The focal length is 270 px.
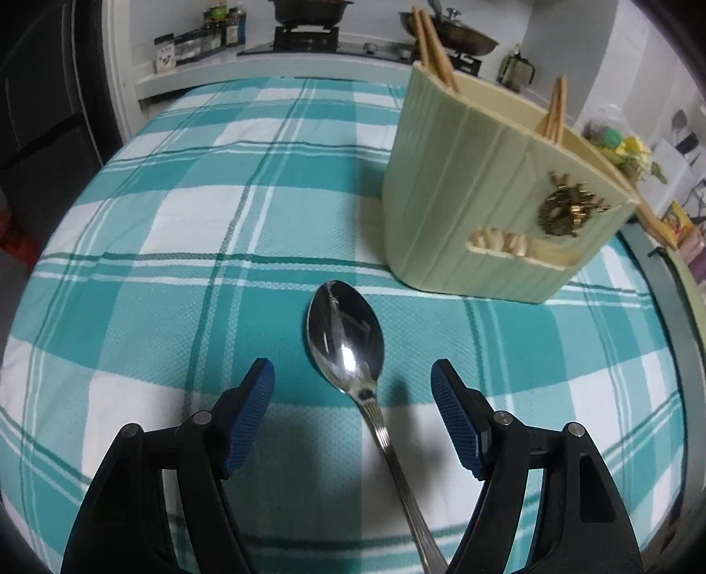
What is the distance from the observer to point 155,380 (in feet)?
0.400

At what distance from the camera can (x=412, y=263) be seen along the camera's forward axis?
164 millimetres

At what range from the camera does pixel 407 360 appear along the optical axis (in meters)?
0.152

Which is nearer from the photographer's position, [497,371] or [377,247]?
[497,371]

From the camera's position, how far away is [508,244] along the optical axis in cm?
13.8

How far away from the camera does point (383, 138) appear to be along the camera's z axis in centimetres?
30.0

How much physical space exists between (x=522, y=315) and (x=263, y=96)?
487 millimetres

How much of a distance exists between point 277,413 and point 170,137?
38.2 cm

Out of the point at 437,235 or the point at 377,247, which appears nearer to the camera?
the point at 437,235

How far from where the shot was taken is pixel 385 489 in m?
0.111

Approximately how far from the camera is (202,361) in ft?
0.440

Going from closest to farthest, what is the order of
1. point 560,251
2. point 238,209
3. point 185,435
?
point 185,435, point 560,251, point 238,209

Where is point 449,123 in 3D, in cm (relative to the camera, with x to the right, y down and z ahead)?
(4.2, -7.2, 9.5)

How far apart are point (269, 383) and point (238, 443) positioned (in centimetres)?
4.1

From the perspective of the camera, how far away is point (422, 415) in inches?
5.31

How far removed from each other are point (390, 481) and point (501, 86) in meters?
1.239

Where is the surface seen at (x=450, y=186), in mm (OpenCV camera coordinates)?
(46, -49, 114)

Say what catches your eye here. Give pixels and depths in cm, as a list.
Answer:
- spoon [347,340]: 13.6 cm
- checked cloth [177,221]: 18.8 cm
